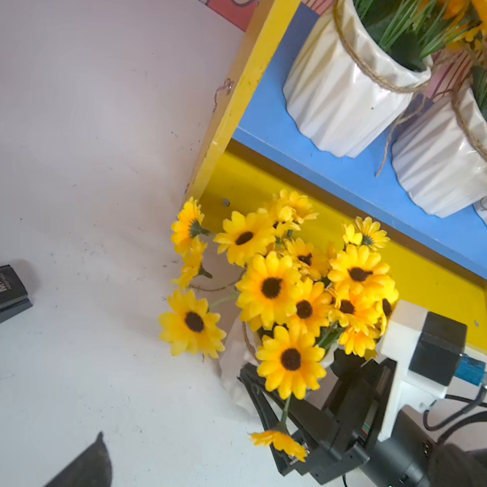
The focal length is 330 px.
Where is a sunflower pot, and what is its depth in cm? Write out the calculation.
Pixel: (341, 107)
Edge pixels: (307, 37), (392, 122)
Apparent size = √((392 - 307)² + (122 - 37)²) = 120 px
Real size ≈ 8.5 cm
Distance from the camera = focal length · real size / apparent size = 330 · 8.5 / 120 = 23.4 cm
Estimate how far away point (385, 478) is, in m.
0.234
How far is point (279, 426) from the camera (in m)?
0.239
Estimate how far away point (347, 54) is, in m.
0.221
